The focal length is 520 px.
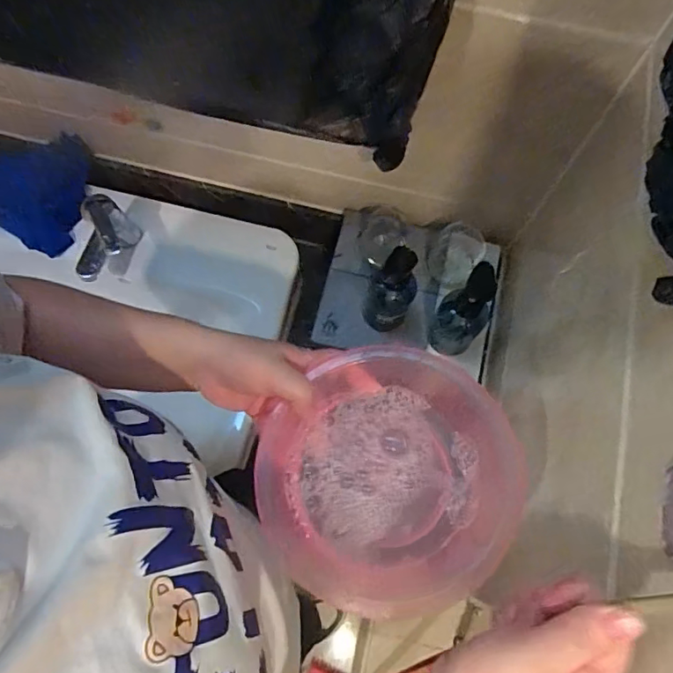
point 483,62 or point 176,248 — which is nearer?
point 483,62

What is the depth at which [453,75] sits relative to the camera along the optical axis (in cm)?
58.5

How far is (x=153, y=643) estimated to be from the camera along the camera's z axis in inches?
9.52

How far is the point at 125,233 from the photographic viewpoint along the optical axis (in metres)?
0.80

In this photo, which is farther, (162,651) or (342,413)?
(342,413)

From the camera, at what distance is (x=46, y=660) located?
212 mm

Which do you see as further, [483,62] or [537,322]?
[537,322]

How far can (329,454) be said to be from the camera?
0.45 meters

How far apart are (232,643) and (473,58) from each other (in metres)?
0.58

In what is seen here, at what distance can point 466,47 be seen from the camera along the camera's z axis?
0.54m

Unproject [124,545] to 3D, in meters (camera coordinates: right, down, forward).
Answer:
(-0.102, 0.101, 0.251)

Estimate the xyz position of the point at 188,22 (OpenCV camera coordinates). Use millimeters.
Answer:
(-134, -283, 468)

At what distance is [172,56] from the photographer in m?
0.53

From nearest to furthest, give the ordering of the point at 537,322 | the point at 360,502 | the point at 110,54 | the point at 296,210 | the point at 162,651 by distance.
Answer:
the point at 162,651
the point at 360,502
the point at 110,54
the point at 537,322
the point at 296,210

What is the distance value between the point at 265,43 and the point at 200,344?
29.0 cm

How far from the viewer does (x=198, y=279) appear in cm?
84.1

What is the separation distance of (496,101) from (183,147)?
0.47 m

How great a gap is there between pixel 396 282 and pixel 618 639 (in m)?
0.47

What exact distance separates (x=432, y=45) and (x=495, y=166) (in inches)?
10.45

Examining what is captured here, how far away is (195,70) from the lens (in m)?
0.55

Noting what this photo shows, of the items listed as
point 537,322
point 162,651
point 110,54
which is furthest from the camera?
point 537,322

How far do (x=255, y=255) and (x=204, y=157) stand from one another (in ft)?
0.56

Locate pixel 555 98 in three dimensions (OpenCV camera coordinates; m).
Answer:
(0.254, -0.277, 0.602)
